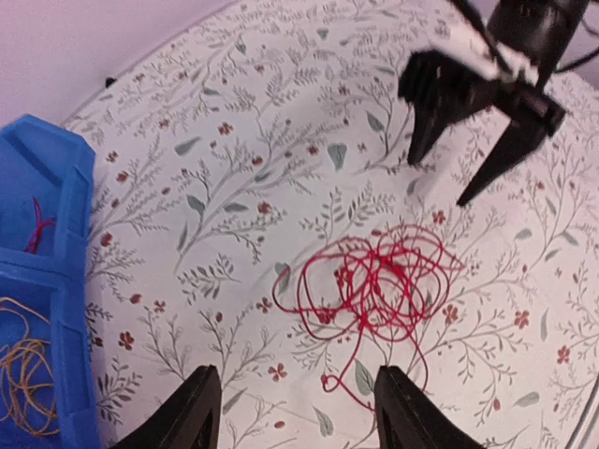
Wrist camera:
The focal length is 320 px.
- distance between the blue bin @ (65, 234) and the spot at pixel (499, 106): 13.3in
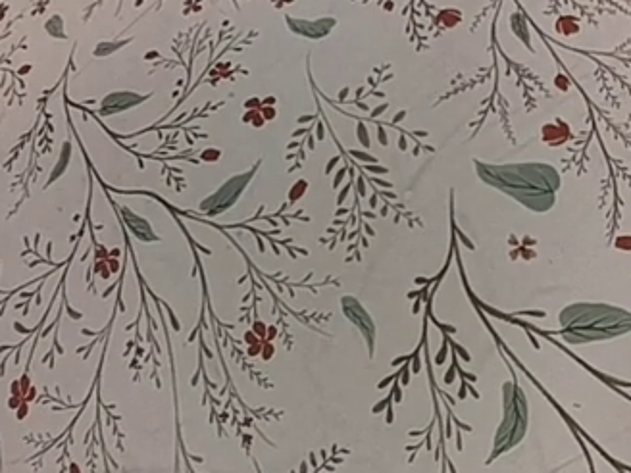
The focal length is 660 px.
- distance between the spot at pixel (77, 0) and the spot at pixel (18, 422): 10.0in
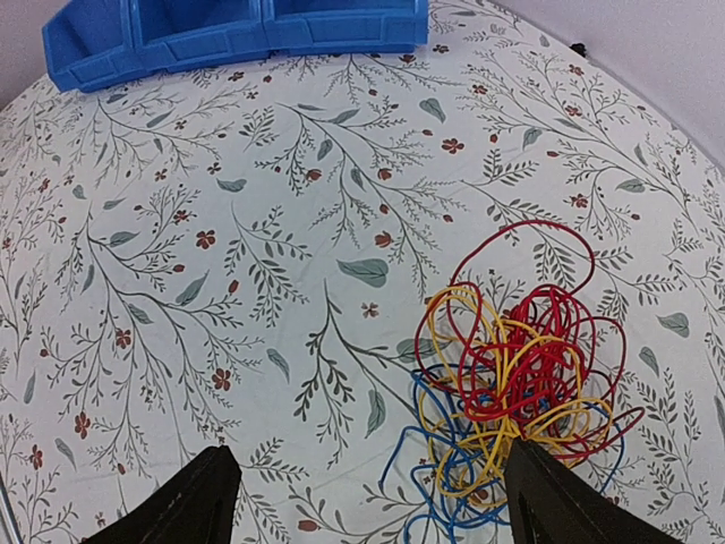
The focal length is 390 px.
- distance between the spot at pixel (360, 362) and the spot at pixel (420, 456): 2.6in
